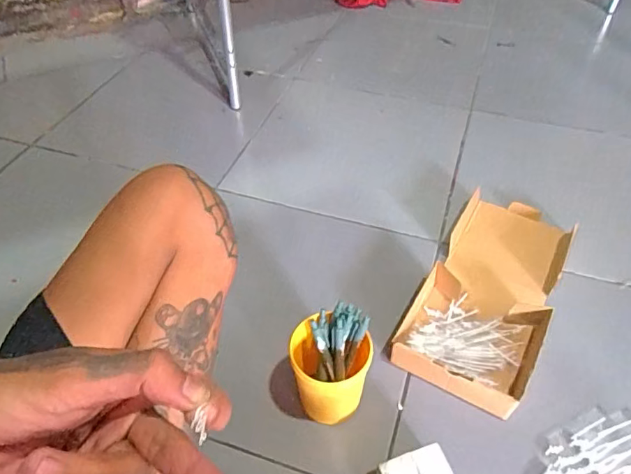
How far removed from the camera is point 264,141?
102.8cm

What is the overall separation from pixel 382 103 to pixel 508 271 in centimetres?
50.2

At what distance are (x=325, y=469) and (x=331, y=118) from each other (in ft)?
2.335

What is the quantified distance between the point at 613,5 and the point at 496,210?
88.1 centimetres

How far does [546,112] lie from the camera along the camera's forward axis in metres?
1.000

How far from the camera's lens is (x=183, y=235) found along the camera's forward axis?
459mm

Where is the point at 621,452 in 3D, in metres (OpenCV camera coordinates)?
(0.353, 0.248, 0.565)

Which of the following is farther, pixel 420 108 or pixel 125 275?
pixel 420 108

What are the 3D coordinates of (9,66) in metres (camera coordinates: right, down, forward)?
(-0.702, -0.390, 1.144)

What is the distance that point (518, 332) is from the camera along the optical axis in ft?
2.208

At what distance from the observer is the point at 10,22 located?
1.165 metres

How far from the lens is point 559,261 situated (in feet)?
2.438

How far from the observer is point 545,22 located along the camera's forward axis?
1253 mm

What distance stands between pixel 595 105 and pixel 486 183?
32.6cm

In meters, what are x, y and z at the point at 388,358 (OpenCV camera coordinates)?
(0.095, 0.159, 0.645)

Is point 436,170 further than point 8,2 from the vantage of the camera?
No

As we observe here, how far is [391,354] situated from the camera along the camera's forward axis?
2.055 feet

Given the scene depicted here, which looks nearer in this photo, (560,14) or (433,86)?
(433,86)

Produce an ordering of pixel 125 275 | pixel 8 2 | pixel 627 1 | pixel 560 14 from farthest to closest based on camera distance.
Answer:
1. pixel 627 1
2. pixel 560 14
3. pixel 8 2
4. pixel 125 275

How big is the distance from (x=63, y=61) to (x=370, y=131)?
755mm

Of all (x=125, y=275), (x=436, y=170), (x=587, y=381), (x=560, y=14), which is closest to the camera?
(x=125, y=275)

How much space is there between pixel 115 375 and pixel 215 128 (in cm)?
88.0

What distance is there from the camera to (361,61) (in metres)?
1.181
